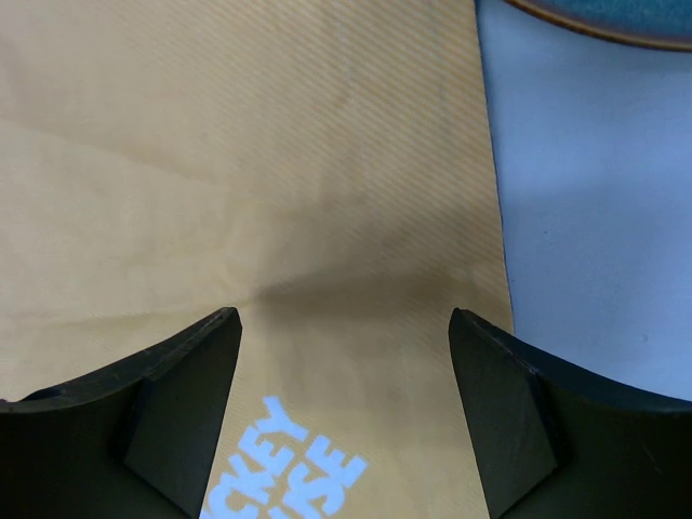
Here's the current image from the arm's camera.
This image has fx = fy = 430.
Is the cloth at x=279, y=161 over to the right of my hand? no
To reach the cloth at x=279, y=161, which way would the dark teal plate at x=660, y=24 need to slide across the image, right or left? left
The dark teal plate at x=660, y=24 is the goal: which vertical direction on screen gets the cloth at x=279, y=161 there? up
